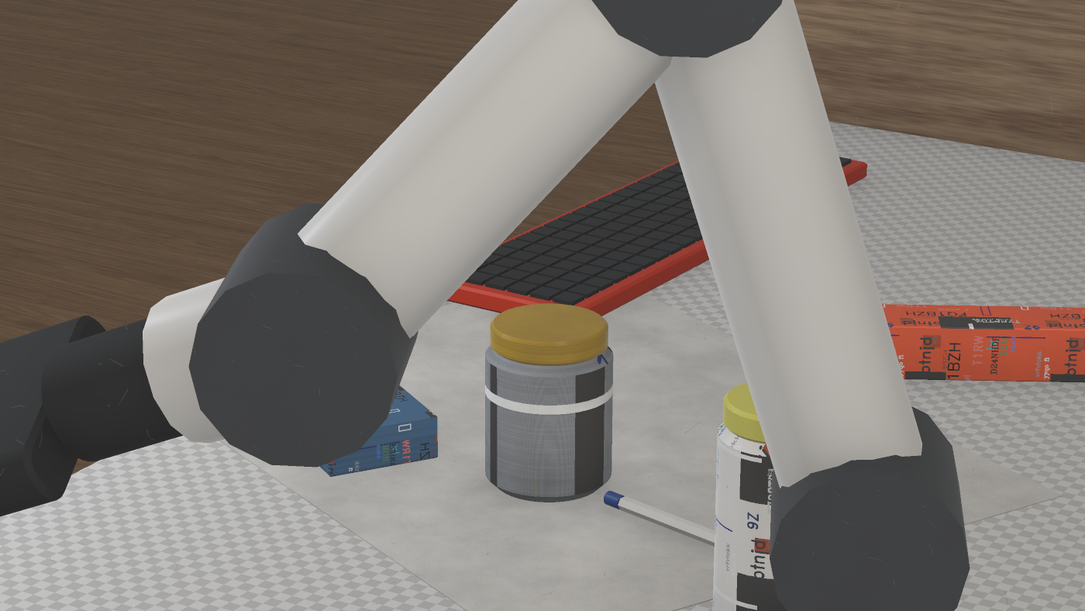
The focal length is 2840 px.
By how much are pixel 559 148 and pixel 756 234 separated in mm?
102

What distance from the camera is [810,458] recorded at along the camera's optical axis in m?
1.347

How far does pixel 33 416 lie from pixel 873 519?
40.0 centimetres

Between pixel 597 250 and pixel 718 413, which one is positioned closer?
pixel 718 413

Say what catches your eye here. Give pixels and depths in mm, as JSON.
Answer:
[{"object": "jar", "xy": [549, 402], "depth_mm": 1653}]

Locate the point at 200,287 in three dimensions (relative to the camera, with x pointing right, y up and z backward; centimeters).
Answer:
(-16.1, 0.9, -133.3)

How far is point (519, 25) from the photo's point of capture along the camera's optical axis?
1281 mm

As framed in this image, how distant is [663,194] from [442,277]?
92.2 centimetres

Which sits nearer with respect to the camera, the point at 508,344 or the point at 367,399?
the point at 367,399

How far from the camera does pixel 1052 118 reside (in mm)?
2349

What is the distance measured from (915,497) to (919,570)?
0.037m

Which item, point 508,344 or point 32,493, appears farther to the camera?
point 508,344

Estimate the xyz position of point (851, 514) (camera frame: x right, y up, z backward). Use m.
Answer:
(0.145, -0.098, -1.335)

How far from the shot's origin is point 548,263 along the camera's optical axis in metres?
2.041

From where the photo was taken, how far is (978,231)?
2172 millimetres

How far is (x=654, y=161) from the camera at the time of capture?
5.142 metres

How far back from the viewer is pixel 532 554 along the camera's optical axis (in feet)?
5.291

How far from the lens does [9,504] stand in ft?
4.413
